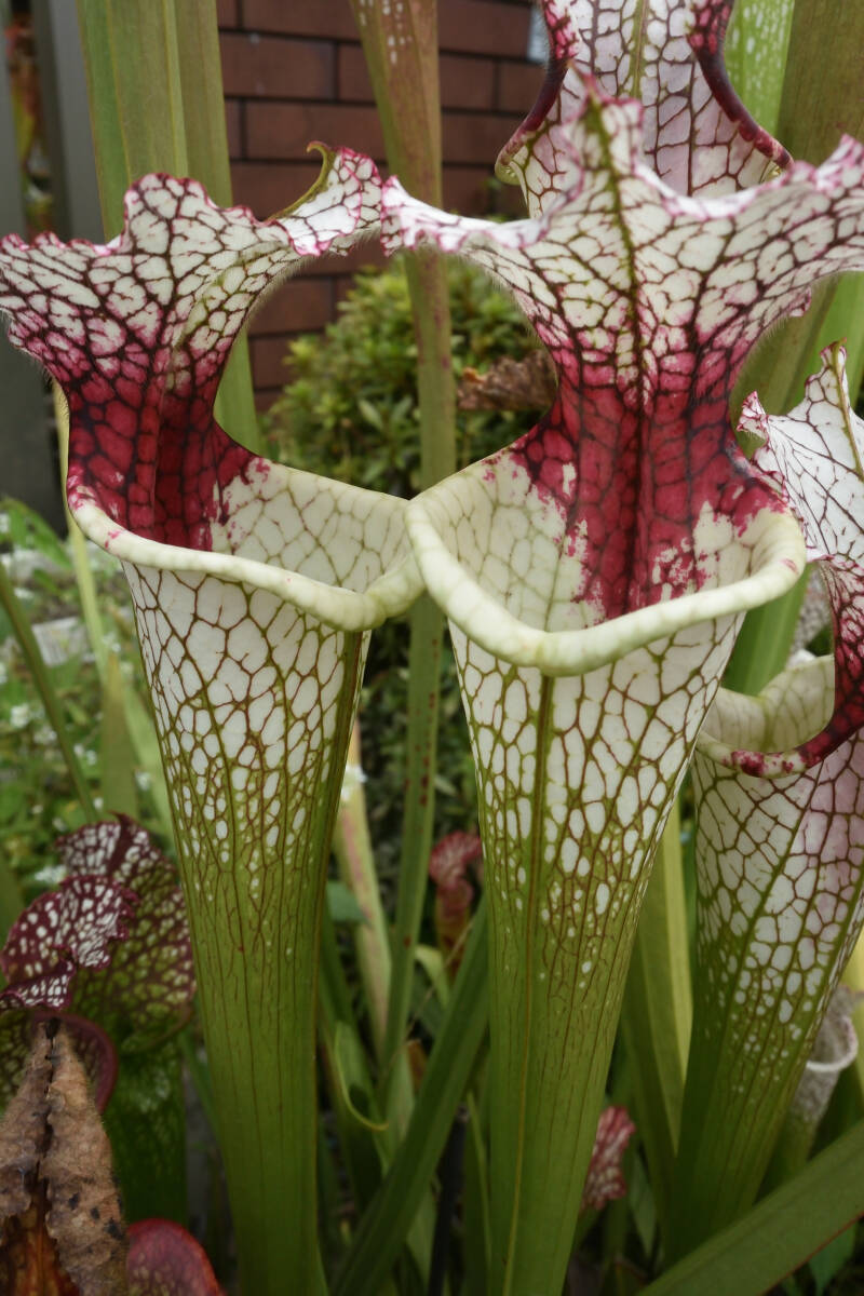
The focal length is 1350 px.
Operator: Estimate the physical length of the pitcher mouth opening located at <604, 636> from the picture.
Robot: 2.8 inches
